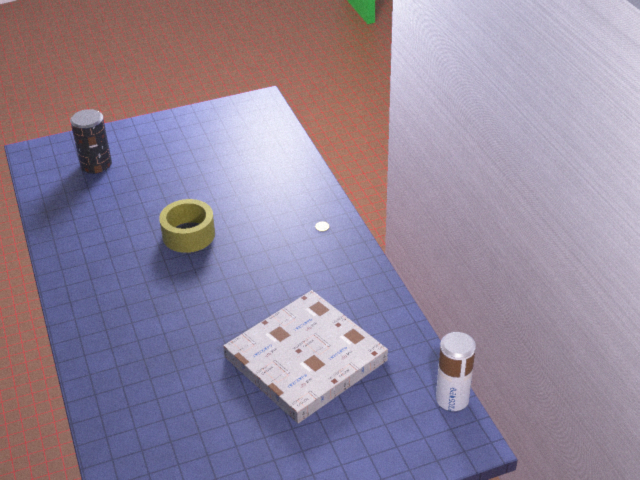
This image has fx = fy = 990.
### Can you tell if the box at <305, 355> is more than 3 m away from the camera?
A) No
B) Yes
A

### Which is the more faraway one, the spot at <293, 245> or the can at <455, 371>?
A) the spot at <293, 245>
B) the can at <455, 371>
A

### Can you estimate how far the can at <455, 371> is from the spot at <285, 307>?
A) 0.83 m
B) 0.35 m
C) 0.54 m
B

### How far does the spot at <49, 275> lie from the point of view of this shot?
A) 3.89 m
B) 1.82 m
B

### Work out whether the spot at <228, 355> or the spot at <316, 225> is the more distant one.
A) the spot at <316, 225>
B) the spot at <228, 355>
A

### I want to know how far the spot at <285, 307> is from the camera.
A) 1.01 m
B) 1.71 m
B

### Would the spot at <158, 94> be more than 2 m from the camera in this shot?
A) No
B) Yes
B

